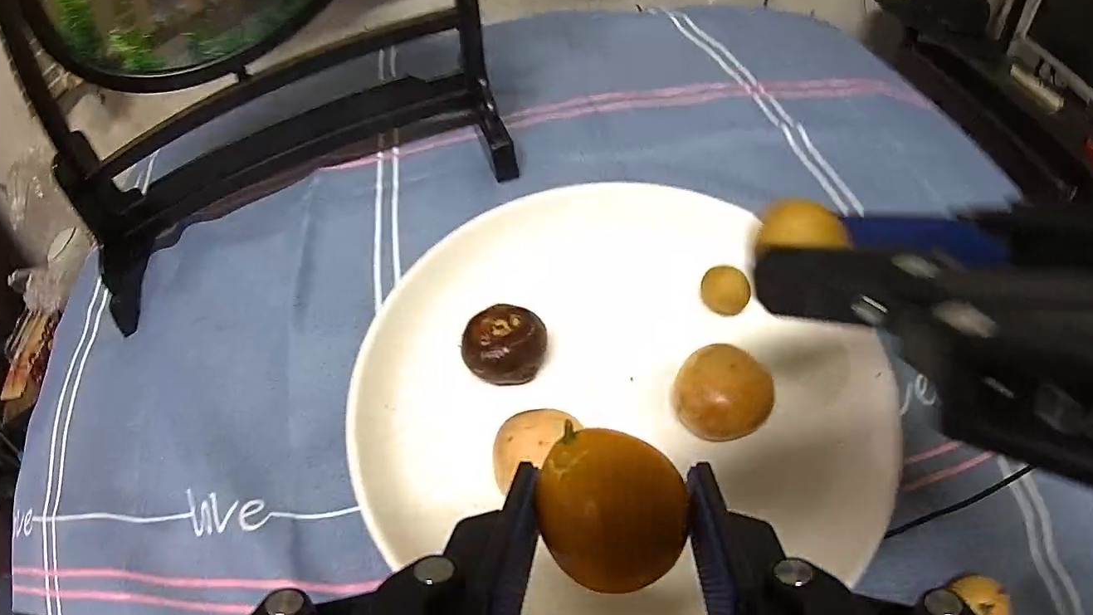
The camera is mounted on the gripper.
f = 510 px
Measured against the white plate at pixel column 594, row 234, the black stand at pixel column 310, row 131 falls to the left in the image.
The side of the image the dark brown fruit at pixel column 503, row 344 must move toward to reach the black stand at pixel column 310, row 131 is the left.
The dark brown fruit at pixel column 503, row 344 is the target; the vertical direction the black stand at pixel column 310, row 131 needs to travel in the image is down.
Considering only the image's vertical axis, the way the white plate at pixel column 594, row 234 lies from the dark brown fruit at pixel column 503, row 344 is up.
